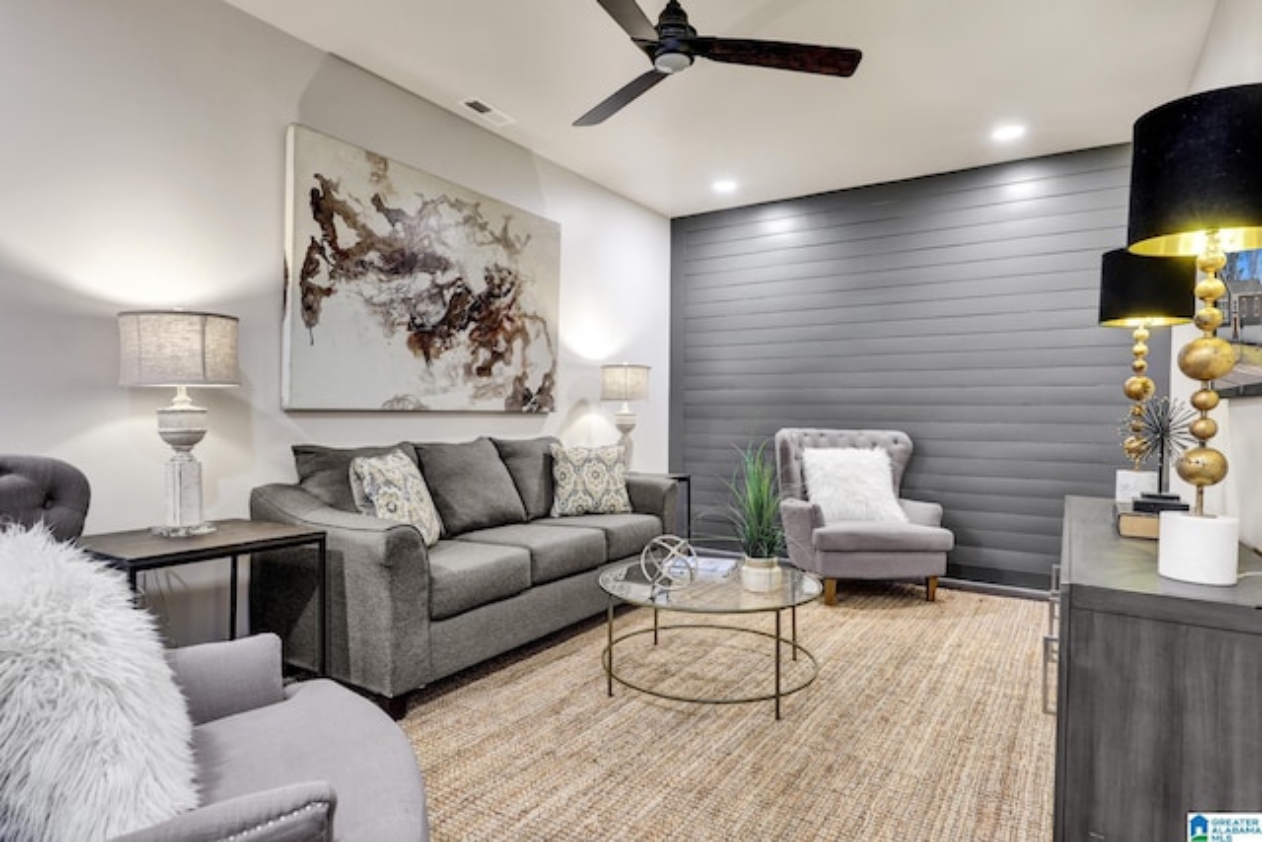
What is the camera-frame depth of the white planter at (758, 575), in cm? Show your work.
Edges: (740, 575), (782, 575)
Real span across the line of sight ≈ 16.9 cm
Apparent span = 782 - 740 = 42 px
Focal length ≈ 700 px
Depth = focal length · real span / apparent span = 700 · 16.9 / 42 = 281.7 cm
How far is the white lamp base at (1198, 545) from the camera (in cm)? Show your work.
Edges: (1157, 549), (1239, 549)
Real span across the line of sight ≈ 15.1 cm
Apparent span = 1239 - 1157 = 82 px
Depth = focal length · real span / apparent span = 700 · 15.1 / 82 = 128.9 cm
